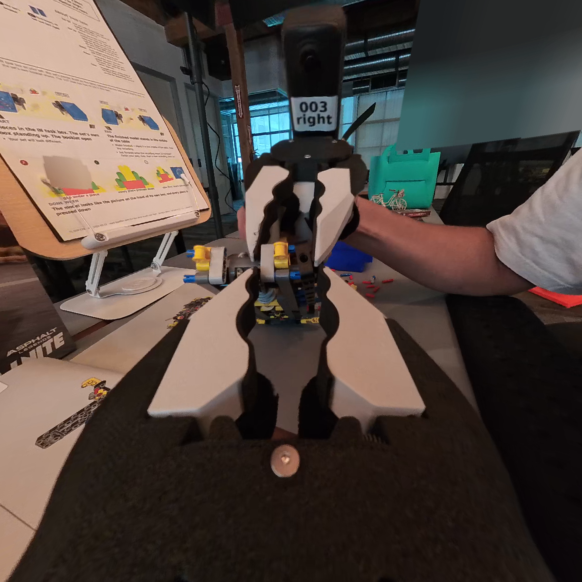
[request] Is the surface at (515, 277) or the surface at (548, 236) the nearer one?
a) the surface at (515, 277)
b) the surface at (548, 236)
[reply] b)
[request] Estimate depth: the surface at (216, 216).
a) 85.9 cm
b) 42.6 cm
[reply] a)
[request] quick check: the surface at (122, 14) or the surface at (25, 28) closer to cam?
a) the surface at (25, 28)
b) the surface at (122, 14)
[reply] a)
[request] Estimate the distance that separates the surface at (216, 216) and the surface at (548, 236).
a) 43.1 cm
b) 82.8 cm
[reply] b)
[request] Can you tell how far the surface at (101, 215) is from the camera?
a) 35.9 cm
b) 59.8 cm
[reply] a)
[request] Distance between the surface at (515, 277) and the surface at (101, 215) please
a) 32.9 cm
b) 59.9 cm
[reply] b)
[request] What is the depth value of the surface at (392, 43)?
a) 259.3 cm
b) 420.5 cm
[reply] b)
